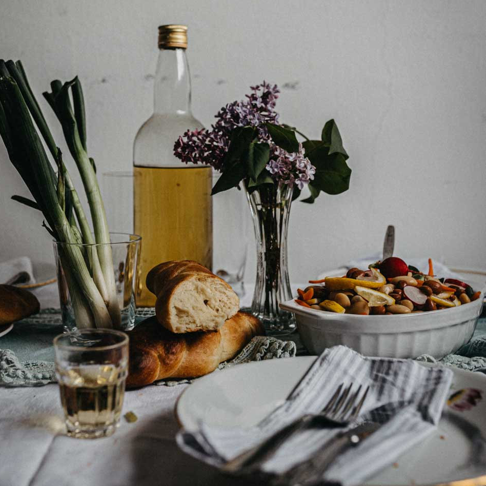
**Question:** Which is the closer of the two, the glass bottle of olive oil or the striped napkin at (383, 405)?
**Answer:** The striped napkin is closer.

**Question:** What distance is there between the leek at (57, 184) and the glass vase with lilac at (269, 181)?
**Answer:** They're about 22.8 centimetres apart.

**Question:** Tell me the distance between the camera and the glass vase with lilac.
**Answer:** Estimated at 103.6 centimetres.

